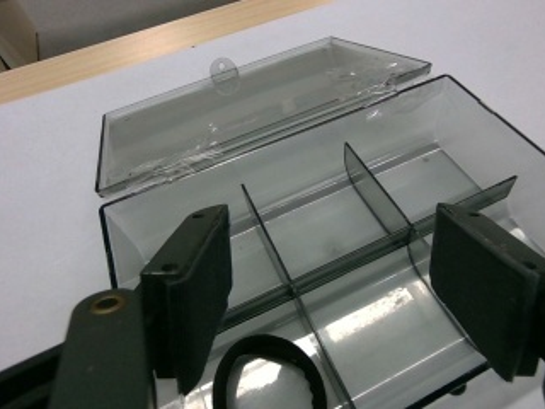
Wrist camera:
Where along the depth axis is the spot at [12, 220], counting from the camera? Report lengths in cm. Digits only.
22.6

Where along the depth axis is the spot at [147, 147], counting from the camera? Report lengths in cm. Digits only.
23.2

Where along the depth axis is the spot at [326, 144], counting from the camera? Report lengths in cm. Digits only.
19.0

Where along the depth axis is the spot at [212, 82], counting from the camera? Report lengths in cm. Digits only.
27.8

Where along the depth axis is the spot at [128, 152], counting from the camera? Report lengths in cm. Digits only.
22.1

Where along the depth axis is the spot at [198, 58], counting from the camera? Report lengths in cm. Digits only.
30.5

